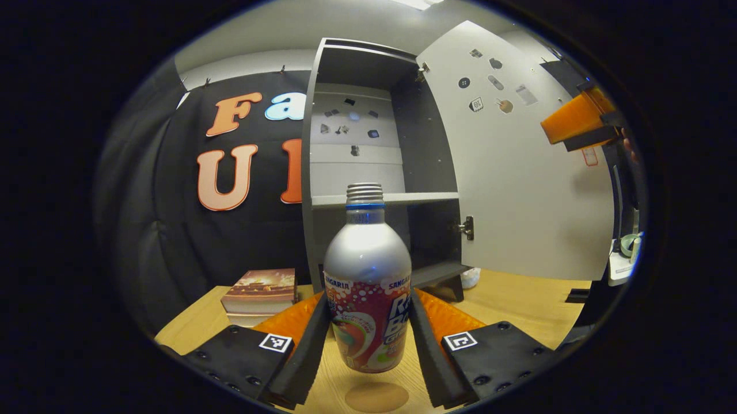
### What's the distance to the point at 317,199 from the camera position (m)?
0.281 m

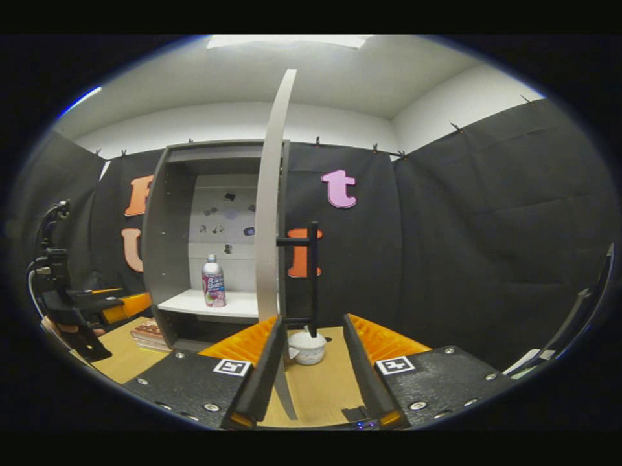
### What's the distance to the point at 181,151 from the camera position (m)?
0.561 m

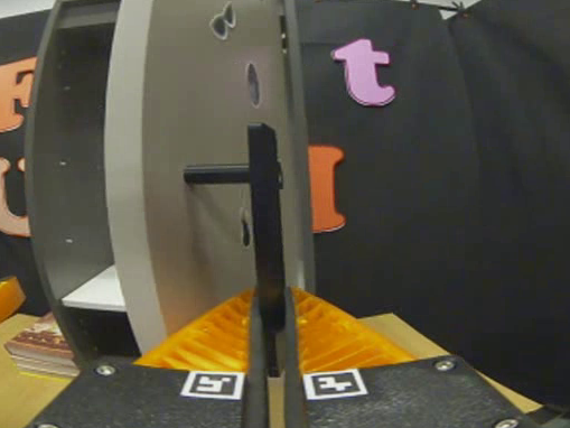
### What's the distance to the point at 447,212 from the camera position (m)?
1.129 m

